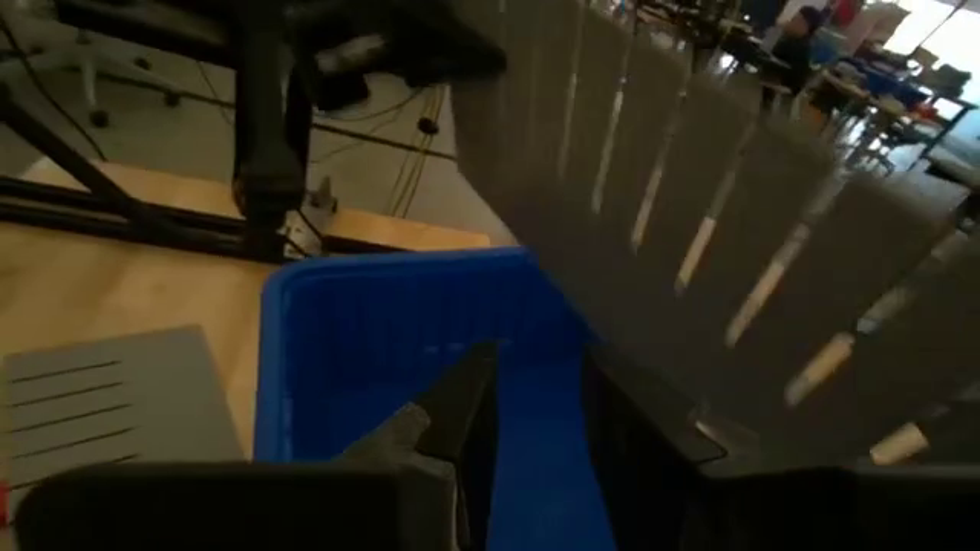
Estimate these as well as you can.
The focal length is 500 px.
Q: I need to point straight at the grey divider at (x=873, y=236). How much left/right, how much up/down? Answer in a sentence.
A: The offset is 0.108 meters to the right and 0.014 meters up.
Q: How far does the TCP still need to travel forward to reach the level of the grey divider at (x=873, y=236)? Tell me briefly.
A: 0.054 meters or so.
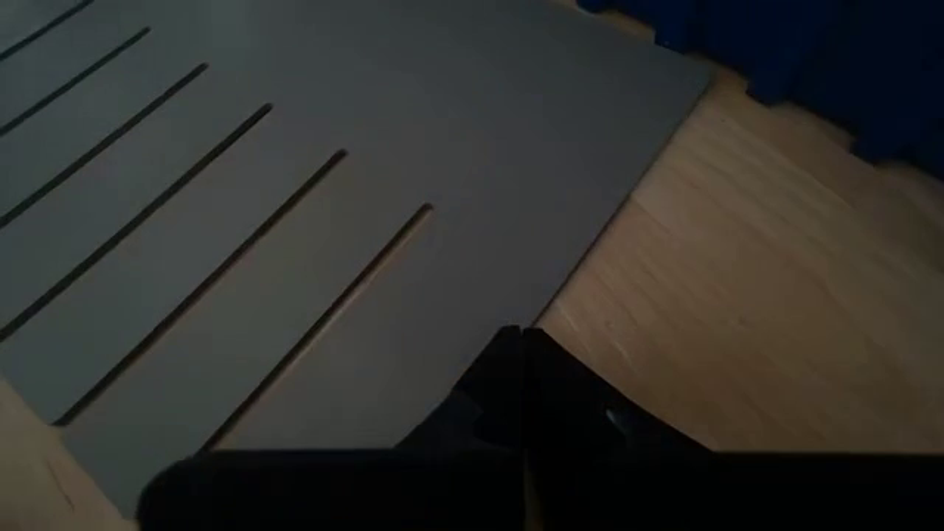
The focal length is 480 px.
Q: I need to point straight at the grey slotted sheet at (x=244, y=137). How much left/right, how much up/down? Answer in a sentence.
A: The offset is 0.085 meters to the left and 0.041 meters up.
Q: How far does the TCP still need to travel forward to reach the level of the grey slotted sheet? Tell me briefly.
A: 0.061 meters or so.
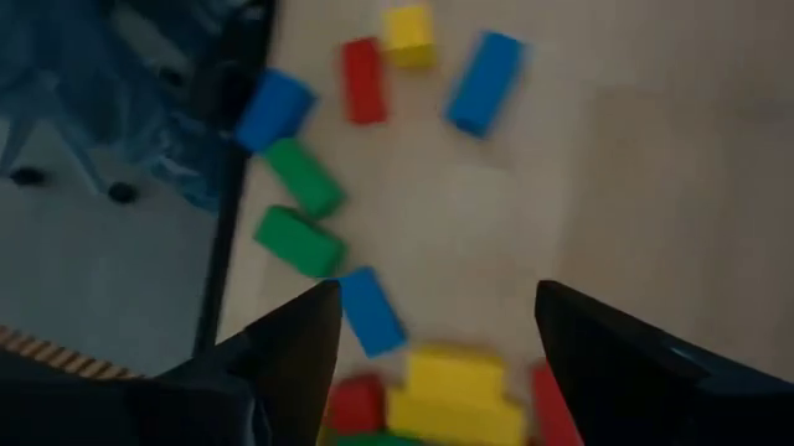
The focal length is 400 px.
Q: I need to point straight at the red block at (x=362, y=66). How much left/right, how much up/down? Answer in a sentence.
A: The offset is 0.038 meters to the left and 0.061 meters up.
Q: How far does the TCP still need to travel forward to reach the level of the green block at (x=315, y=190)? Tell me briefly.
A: 0.174 meters or so.
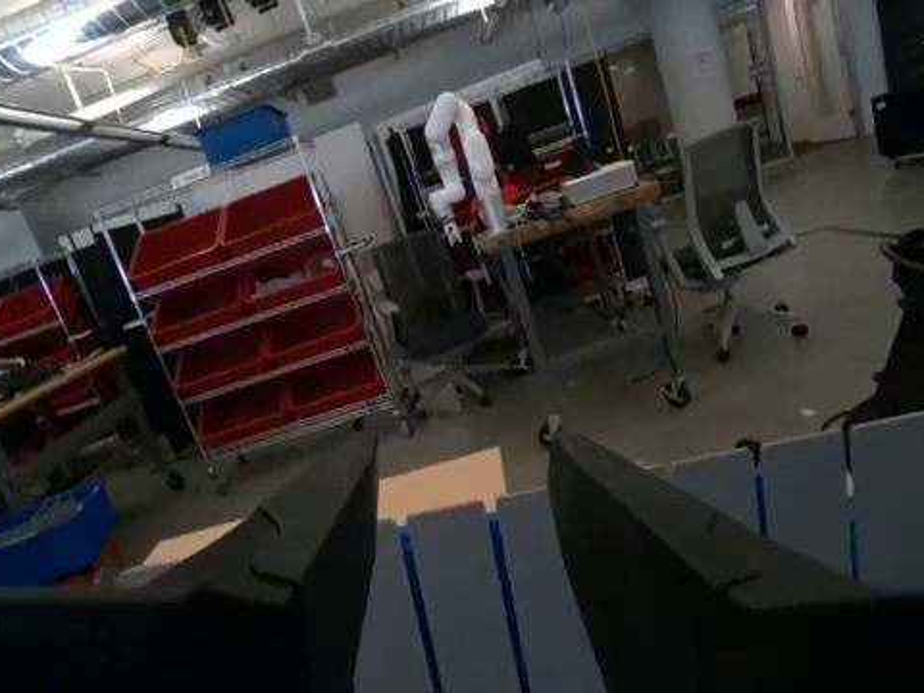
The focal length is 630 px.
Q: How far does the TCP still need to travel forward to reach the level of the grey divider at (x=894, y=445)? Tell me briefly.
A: 0.182 meters or so.
